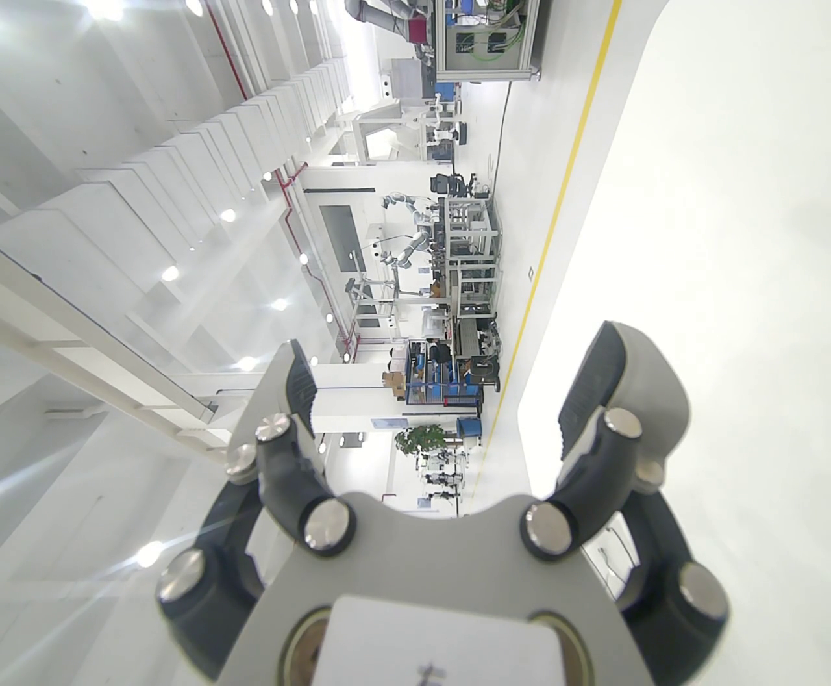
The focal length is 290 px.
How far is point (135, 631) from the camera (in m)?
3.522
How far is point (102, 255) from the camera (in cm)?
293.4
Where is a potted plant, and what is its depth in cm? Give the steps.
Location: (428, 436)
Opposite edges: (395, 444), (443, 435)
Size in pixels = sqrt((443 - 395)**2 + (444 - 435)**2) = 49 px
True size ~ 109.1 cm
Distance = focal length * true size / size in pixels = 290 * 109.1 / 49 = 645.7 cm
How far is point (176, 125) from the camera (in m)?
3.774
